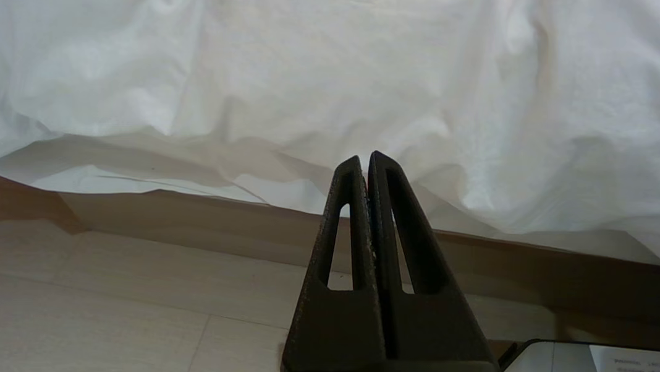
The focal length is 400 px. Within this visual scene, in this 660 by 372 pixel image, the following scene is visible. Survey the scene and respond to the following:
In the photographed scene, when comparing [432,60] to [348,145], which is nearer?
[432,60]

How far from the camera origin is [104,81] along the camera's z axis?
0.36 meters

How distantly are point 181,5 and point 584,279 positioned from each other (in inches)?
27.38

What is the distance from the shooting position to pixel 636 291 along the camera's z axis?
2.139 feet

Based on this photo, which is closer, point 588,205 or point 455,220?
point 588,205

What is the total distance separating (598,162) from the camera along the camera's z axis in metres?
0.30

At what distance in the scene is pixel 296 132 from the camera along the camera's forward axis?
356 mm

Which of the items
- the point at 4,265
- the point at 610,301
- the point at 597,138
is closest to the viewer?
the point at 597,138

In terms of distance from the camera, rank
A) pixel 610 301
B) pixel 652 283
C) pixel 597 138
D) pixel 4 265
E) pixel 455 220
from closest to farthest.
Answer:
pixel 597 138
pixel 455 220
pixel 652 283
pixel 610 301
pixel 4 265

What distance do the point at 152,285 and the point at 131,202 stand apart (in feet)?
0.56

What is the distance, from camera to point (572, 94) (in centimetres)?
30.1

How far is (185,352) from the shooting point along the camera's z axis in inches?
27.60

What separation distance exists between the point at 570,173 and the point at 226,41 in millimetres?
299

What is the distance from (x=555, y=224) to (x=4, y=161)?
2.119 ft

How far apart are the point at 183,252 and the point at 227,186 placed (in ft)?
1.25

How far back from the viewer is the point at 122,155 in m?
0.51

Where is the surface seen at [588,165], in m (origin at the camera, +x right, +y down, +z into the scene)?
(0.200, -0.016, 0.308)

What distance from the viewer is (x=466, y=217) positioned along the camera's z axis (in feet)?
1.50

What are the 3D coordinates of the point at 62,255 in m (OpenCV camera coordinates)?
(-0.550, 0.142, 0.821)

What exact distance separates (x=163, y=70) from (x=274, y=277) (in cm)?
52.3

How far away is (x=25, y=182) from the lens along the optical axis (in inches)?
21.39

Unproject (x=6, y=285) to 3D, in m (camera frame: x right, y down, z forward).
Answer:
(-0.632, 0.193, 0.779)

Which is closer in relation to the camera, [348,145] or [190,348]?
[348,145]
